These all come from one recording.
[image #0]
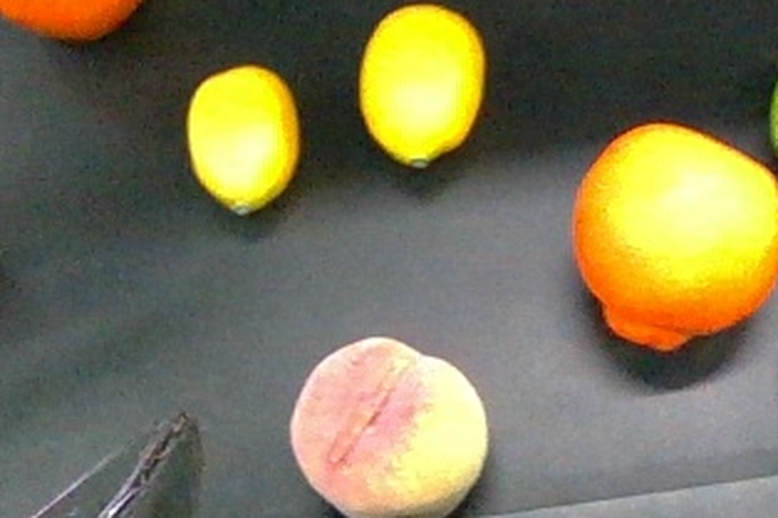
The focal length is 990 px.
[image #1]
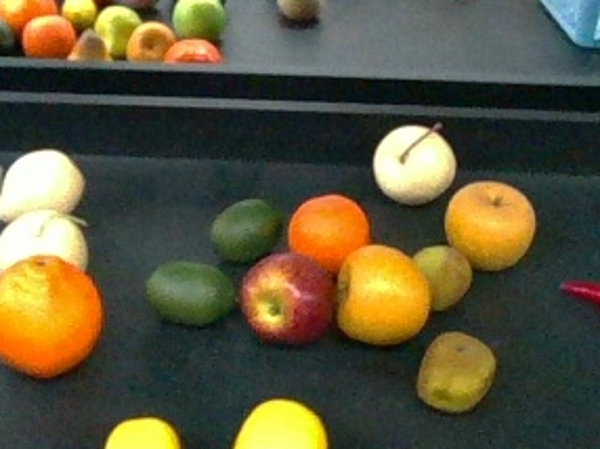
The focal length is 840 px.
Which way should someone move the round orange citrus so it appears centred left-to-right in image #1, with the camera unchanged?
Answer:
Right.
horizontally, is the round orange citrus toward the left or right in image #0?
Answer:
Right.
